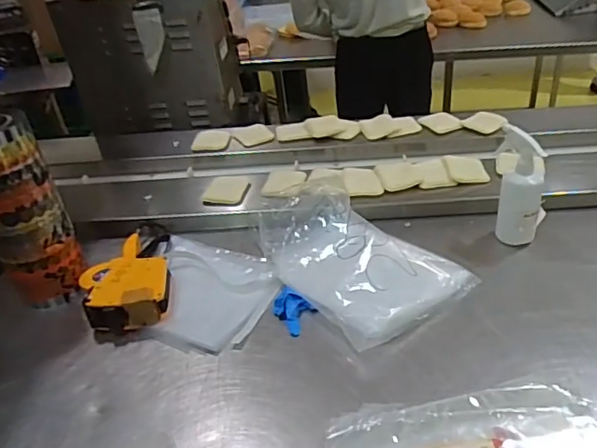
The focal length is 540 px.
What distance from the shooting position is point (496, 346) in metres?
0.803

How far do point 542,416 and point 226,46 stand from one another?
1.209m

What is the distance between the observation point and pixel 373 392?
76.3 centimetres

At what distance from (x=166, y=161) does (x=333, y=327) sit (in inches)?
27.77

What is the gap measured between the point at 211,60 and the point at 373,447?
1.101 metres

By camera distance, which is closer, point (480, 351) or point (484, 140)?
point (480, 351)

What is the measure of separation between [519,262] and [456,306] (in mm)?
186

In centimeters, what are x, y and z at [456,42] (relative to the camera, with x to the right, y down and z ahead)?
(65.3, -75.0, 222.1)

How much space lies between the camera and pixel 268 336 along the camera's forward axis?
86.7cm

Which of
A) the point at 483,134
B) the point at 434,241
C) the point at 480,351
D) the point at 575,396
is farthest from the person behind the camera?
the point at 483,134

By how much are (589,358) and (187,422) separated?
588 millimetres

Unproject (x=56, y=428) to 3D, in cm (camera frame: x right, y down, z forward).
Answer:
(-32.8, 27.8, 75.2)

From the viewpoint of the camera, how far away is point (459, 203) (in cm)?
112.3

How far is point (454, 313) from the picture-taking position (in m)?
0.848

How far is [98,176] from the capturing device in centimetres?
136.2

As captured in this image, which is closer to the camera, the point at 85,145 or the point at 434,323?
the point at 434,323

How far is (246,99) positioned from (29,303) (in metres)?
0.863

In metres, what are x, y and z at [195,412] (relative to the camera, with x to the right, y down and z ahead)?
(-0.143, 0.263, 0.756)

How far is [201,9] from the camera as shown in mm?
1368

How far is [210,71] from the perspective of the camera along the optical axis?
1.447 metres

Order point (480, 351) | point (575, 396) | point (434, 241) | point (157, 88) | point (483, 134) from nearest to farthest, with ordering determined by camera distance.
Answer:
point (575, 396) < point (480, 351) < point (434, 241) < point (483, 134) < point (157, 88)

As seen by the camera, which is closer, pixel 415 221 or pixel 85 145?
pixel 415 221

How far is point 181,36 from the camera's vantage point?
4.575ft
